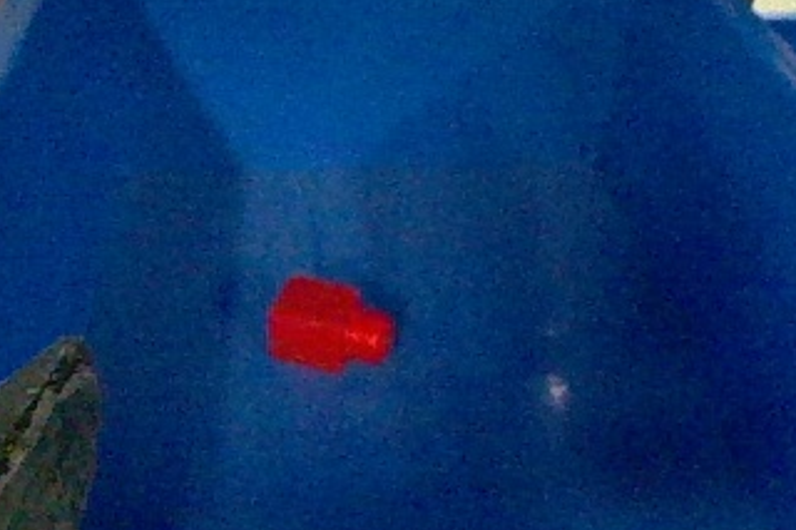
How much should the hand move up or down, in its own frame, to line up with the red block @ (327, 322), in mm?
248 millimeters down

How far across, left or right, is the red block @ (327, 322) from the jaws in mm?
60 millimeters left

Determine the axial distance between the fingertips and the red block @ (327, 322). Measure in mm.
Approx. 304 millimeters

